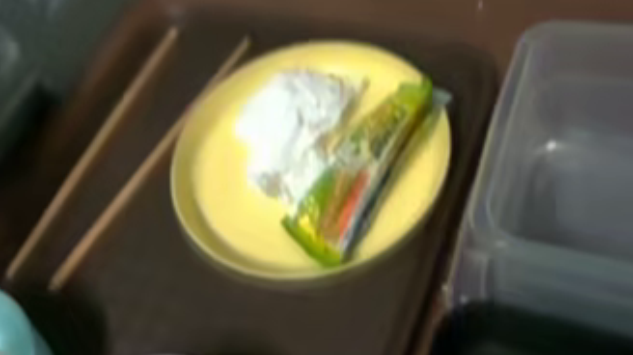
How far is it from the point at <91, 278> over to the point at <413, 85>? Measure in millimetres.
251
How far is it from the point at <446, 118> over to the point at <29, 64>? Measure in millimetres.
323
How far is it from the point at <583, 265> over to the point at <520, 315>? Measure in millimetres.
62
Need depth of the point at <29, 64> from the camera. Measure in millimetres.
489
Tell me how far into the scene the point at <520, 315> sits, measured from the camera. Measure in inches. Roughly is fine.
12
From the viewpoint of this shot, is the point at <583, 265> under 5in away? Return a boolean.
false
